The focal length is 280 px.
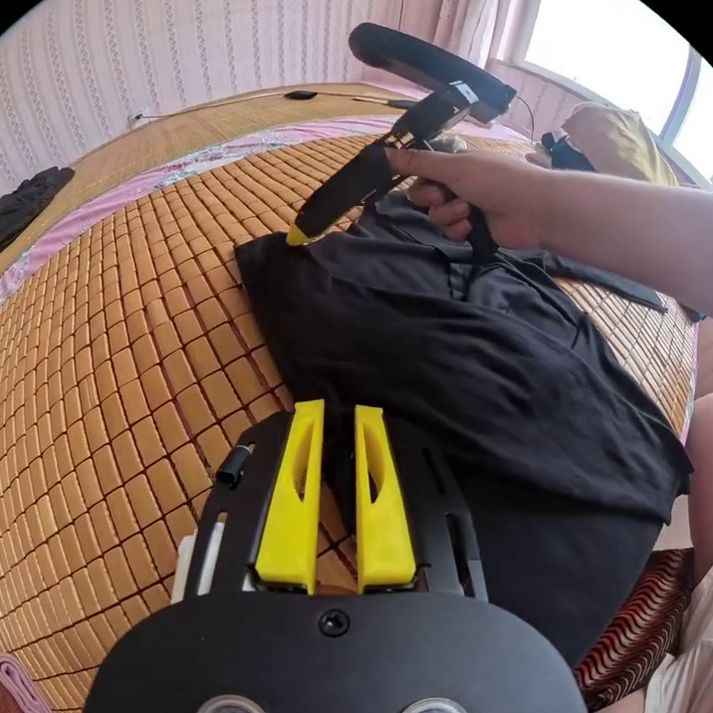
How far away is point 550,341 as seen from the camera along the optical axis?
10.82 inches

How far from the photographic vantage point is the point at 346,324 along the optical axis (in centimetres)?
27.6

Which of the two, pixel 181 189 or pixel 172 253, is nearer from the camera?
pixel 172 253

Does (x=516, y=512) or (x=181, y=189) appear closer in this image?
(x=516, y=512)

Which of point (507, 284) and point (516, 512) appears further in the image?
point (507, 284)

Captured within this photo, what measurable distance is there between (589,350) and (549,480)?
7.67 inches

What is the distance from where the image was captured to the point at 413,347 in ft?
0.840

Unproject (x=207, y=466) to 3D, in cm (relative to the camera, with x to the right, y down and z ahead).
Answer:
(-12.7, 9.0, 20.6)

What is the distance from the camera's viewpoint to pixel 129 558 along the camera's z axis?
0.494ft

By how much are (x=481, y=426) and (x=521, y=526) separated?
0.101 meters

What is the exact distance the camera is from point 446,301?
0.295 m

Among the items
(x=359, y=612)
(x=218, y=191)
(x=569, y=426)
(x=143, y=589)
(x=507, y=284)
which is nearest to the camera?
(x=359, y=612)

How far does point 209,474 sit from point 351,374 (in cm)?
14.9

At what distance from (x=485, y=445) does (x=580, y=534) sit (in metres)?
0.159

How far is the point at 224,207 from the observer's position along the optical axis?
0.418 meters

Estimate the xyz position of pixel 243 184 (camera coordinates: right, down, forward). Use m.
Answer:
(-0.209, -0.337, 0.466)

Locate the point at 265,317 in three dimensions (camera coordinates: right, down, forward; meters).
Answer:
(-0.094, -0.043, 0.285)

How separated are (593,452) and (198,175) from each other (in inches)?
32.62

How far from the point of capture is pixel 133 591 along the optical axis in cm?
13.5

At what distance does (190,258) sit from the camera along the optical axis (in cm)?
34.2

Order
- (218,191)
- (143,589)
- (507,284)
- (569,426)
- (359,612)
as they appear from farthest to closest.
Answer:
1. (218,191)
2. (507,284)
3. (569,426)
4. (143,589)
5. (359,612)

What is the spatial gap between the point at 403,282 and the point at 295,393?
0.621 feet

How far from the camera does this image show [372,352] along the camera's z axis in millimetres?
254
